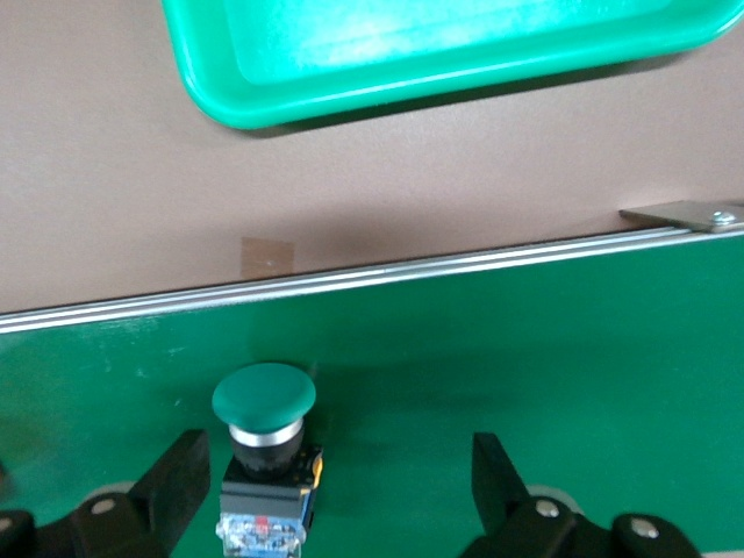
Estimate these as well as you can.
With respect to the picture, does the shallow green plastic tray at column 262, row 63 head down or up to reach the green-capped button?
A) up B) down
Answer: B
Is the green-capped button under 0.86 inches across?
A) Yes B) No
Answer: B
